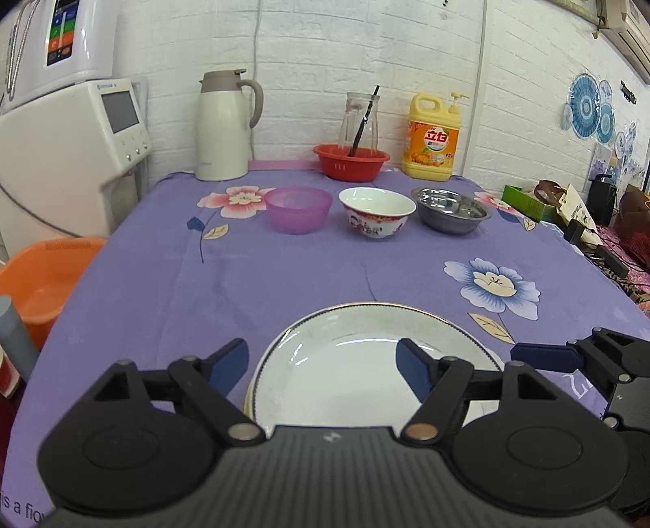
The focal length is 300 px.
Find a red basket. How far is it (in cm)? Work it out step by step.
Position in the image: (357, 169)
Edge pixels: (319, 160), (380, 168)
Apparent span = √((380 − 319)² + (168 − 160)²) = 62 px
Real span ≈ 14.1 cm
Depth = focal length × real span ÷ apparent span = 300 × 14.1 ÷ 62 = 68.2 cm
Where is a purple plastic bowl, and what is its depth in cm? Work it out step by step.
Position in the image: (294, 211)
Edge pixels: (267, 210), (329, 210)
Apparent span = 329 − 267 = 62 px
Real span ≈ 8.6 cm
Depth = focal length × real span ÷ apparent span = 300 × 8.6 ÷ 62 = 41.6 cm
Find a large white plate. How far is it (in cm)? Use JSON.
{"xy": [328, 371], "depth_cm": 21.7}
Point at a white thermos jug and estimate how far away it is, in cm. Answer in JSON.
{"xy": [224, 127], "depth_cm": 57.0}
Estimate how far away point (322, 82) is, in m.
0.679
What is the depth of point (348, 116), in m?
0.609
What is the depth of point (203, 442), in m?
0.052
